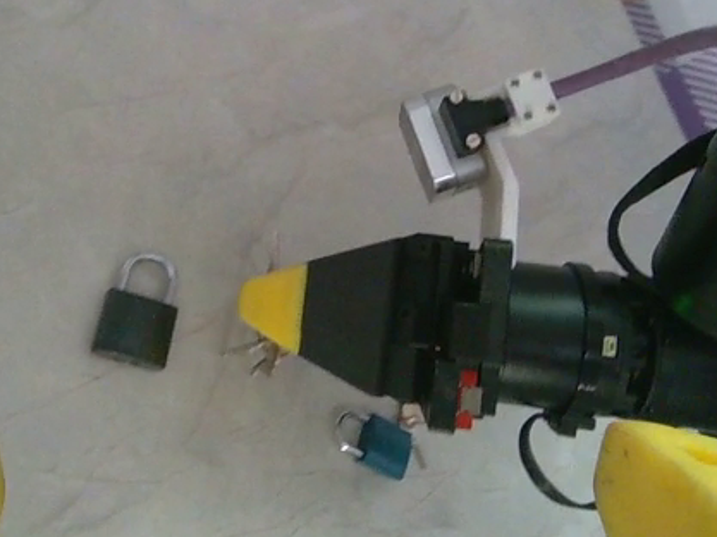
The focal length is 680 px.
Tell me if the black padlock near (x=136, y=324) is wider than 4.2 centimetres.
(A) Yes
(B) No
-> B
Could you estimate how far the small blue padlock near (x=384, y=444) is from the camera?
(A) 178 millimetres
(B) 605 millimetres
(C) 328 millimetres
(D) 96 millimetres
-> C
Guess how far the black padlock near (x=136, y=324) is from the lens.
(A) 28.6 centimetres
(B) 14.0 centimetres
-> A
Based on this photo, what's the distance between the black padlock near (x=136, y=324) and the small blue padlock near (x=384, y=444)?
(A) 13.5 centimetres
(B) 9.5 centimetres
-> A
